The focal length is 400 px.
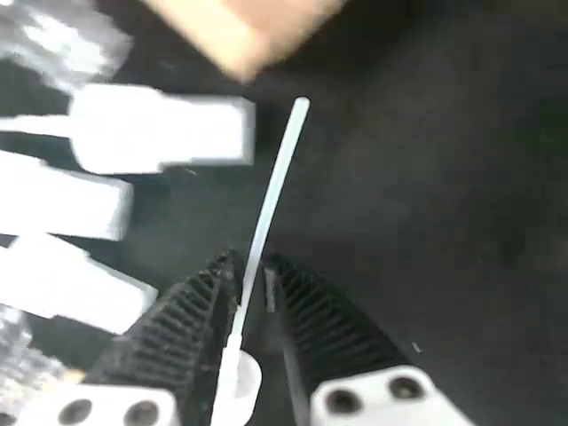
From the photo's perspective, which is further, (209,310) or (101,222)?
(101,222)

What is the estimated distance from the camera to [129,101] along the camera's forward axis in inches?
4.39

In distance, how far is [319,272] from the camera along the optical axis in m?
0.138

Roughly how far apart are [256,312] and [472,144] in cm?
9.1

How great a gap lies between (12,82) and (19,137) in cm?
1.5

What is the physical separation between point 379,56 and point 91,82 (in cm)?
8.1

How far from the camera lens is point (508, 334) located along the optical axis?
0.148 metres

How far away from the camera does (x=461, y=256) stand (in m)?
0.137

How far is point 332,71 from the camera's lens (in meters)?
0.116

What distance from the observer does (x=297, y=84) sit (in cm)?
11.7

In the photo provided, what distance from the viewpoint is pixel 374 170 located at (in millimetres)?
126

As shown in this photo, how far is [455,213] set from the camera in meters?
0.131

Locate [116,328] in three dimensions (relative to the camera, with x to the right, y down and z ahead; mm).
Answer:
(-57, 42, 140)

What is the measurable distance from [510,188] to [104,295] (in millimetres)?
137

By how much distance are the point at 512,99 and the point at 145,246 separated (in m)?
0.122

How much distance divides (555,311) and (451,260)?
4.6cm

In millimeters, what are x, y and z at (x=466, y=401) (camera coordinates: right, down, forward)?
(73, 76, 159)

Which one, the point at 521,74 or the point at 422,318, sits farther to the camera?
the point at 422,318

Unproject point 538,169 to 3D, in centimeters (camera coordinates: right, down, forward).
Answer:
(8.1, -1.2, 12.7)

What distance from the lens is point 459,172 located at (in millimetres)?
127
